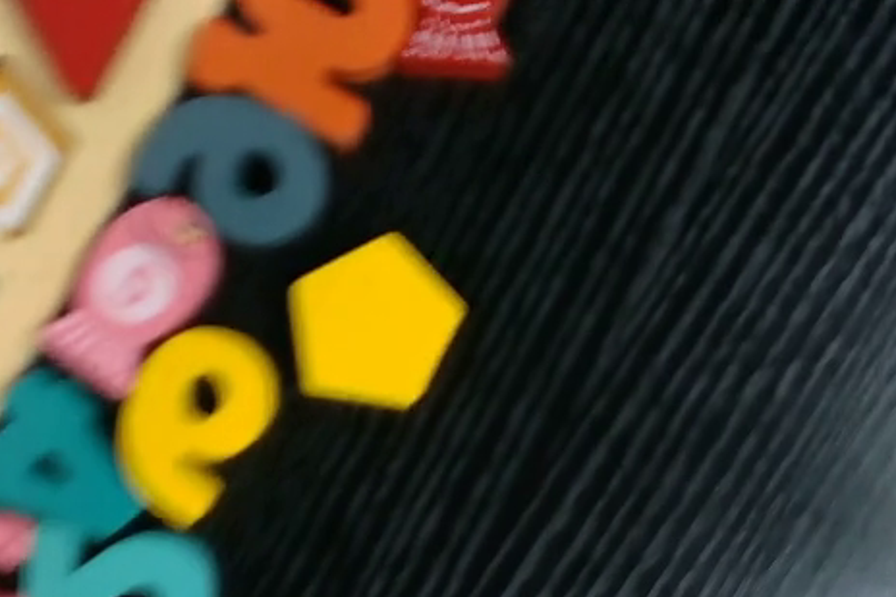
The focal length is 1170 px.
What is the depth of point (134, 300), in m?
0.246
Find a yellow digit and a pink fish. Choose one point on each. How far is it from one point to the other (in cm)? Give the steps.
Yellow digit: at (194, 420), depth ≈ 25.0 cm
Pink fish: at (130, 290), depth ≈ 24.6 cm
Difference across the image ≈ 2.9 cm
Depth difference = 25.0 - 24.6 = 0.4 cm
Straight-line distance = sqrt(difference across the image^2 + depth difference^2) = sqrt(2.9^2 + 0.4^2) = 2.9 cm
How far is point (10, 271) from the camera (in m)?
0.250
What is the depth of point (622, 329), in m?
0.257
